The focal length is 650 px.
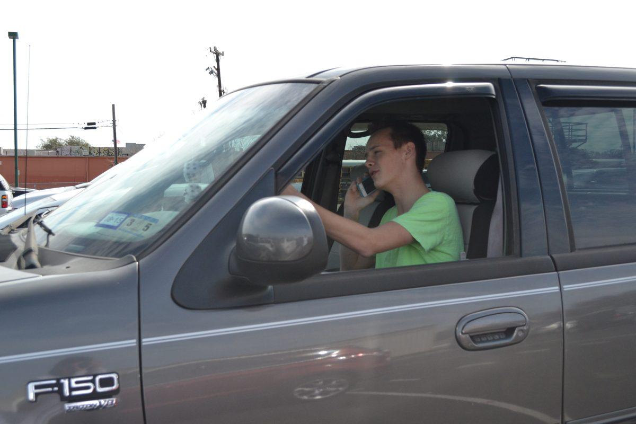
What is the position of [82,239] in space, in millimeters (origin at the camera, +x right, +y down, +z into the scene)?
(-712, 84, 1970)

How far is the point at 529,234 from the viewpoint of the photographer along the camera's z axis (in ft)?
6.91

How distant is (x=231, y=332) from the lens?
1.67 meters

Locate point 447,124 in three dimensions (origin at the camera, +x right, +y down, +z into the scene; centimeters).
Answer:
(69, -46, 345)

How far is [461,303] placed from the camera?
1944 mm

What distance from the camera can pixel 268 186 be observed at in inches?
71.7

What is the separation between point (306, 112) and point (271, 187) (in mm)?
265

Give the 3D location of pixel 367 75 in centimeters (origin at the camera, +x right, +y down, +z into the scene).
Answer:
(16, -43, 205)

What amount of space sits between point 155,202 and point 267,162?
38 cm

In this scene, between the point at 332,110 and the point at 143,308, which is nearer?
the point at 143,308

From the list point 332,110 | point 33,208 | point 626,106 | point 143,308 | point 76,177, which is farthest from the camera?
point 76,177

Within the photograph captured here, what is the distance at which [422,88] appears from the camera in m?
2.11

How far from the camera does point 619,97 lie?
242 cm

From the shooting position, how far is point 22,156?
42969mm

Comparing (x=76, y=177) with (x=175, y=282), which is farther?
(x=76, y=177)

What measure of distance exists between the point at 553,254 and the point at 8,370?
162 centimetres

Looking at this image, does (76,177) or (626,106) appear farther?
(76,177)

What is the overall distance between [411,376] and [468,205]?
1100 mm

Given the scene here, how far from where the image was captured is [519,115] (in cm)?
219

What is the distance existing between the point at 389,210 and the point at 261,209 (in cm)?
174

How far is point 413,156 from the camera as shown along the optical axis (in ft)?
9.57

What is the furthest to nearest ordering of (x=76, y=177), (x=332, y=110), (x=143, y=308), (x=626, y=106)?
(x=76, y=177) > (x=626, y=106) > (x=332, y=110) > (x=143, y=308)

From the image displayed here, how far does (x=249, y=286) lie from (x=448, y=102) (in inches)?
68.9
